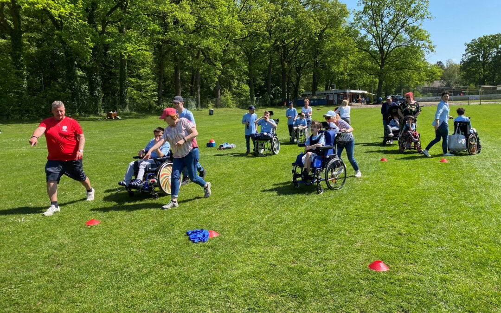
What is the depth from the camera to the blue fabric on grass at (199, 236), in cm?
485.2
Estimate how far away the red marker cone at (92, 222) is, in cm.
557.4
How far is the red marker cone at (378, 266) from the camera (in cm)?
382.8
